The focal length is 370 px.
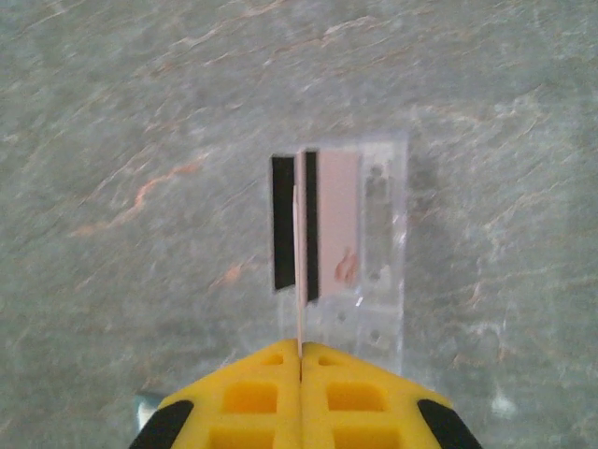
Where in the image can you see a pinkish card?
[336, 214]

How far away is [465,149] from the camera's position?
0.254 m

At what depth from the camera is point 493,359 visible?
267mm

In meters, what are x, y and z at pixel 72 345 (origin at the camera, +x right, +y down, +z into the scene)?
(-0.247, 0.133, 0.388)

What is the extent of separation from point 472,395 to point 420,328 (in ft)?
0.205

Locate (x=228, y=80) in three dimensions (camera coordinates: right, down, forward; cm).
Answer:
(-6.1, -11.5, 29.7)

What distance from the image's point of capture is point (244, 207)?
308 millimetres

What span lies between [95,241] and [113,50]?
0.594 ft

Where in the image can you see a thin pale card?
[299, 271]

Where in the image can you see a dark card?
(282, 221)

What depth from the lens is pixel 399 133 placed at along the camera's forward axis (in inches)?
10.43

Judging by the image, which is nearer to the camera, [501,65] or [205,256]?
[501,65]

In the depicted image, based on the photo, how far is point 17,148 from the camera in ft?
1.225

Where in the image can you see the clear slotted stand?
[383, 309]

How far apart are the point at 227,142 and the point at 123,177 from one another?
0.113 metres

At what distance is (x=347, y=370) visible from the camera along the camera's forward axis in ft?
0.243

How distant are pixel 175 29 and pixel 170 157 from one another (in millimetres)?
107

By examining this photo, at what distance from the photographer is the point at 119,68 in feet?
1.068

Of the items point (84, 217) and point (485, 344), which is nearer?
point (485, 344)

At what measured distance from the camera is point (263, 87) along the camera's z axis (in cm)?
28.9

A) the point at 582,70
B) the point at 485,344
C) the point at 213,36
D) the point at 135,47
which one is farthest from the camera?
the point at 135,47
